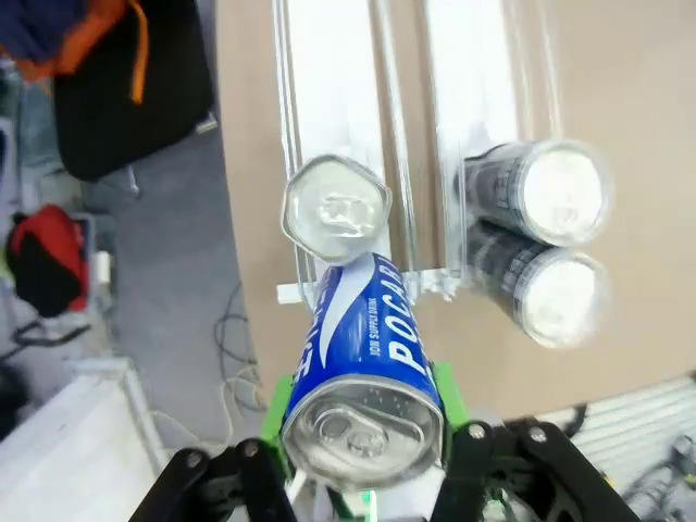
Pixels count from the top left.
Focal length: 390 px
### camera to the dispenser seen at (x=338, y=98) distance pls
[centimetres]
Close to 30.2 cm.

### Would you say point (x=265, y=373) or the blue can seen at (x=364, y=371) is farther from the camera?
Point (x=265, y=373) is deeper.

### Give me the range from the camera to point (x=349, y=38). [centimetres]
Its depth is about 28.7 cm.

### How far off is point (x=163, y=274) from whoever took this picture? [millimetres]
It's roughly 1295 mm from the lens.

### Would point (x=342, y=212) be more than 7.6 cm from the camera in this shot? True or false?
true

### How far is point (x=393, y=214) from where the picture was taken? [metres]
Approximately 0.328 m.

